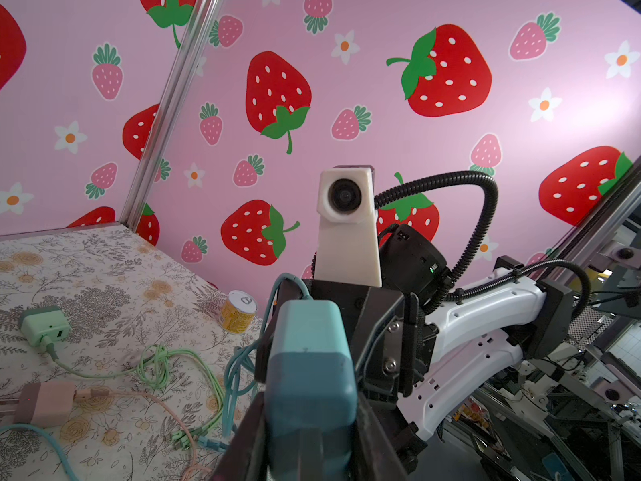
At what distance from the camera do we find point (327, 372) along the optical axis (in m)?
0.081

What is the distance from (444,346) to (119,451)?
41.5 cm

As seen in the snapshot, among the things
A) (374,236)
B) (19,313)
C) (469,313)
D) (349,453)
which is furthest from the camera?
(19,313)

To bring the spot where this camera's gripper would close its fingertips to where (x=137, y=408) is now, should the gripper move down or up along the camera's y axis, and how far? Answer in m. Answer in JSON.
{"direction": "down", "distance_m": 0.164}

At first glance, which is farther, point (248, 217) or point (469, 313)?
point (248, 217)

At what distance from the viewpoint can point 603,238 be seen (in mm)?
619

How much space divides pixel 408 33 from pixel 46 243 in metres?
0.855

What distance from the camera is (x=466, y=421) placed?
2.765ft

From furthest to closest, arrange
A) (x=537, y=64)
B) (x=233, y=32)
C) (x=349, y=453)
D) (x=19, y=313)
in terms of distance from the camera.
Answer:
1. (x=233, y=32)
2. (x=537, y=64)
3. (x=19, y=313)
4. (x=349, y=453)

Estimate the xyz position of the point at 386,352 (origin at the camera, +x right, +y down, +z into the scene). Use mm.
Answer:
(39, 63, 161)

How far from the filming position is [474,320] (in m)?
0.348

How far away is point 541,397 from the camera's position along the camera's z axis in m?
1.119

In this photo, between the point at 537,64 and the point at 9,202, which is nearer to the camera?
the point at 9,202

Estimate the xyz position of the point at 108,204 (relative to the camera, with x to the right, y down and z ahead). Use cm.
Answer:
(-55.8, -8.7, 69.0)

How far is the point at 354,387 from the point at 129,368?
464 millimetres

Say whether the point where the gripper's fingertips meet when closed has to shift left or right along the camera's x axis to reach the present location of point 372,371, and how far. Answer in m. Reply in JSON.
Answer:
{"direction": "right", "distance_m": 0.034}

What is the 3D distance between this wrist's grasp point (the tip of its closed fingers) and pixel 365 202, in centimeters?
11.9

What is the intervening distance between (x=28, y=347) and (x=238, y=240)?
45.8 centimetres

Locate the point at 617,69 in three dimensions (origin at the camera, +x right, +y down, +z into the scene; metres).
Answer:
(0.592, -0.318, 0.579)

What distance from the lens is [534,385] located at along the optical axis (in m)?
1.154

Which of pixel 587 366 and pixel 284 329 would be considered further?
pixel 587 366

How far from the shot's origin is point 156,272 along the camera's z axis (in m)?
0.627

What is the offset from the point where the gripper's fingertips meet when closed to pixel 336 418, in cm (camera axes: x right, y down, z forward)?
(0.9, -0.6, -1.4)

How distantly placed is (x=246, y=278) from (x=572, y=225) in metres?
0.814

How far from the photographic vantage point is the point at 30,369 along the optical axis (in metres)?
0.323

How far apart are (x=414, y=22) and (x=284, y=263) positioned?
0.601 meters

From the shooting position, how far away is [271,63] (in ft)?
2.165
